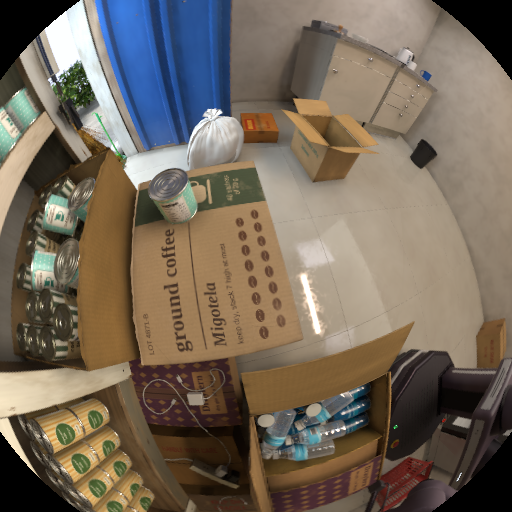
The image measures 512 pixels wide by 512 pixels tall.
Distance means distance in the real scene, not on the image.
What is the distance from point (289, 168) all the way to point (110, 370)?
1239mm

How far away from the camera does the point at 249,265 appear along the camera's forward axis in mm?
320

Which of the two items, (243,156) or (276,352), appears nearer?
(276,352)

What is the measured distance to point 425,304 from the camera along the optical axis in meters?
0.821

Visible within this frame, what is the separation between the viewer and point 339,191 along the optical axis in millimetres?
1034

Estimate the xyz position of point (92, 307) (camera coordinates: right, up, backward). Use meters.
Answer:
(-0.232, -0.073, -0.187)

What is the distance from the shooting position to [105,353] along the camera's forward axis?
0.602ft

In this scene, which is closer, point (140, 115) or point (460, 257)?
point (140, 115)

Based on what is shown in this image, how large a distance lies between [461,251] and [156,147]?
9.149 ft

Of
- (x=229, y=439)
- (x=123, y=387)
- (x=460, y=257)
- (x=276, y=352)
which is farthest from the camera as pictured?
(x=460, y=257)

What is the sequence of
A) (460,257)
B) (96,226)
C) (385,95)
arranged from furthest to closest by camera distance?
(460,257) → (385,95) → (96,226)

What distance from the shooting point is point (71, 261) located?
18.2 centimetres

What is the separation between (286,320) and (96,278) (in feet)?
1.025

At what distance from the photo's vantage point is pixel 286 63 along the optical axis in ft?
3.306

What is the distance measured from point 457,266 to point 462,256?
0.738 ft

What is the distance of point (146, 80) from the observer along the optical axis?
56.6 cm

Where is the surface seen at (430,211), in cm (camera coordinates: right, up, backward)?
(153.0, 39.0, -109.8)

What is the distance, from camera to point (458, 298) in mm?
847

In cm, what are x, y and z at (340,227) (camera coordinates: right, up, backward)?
(46.2, 15.6, -94.4)

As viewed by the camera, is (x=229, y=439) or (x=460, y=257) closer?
(x=229, y=439)

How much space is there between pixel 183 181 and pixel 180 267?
14.8cm

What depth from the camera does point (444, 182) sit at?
116.4 cm

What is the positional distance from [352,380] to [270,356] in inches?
17.92
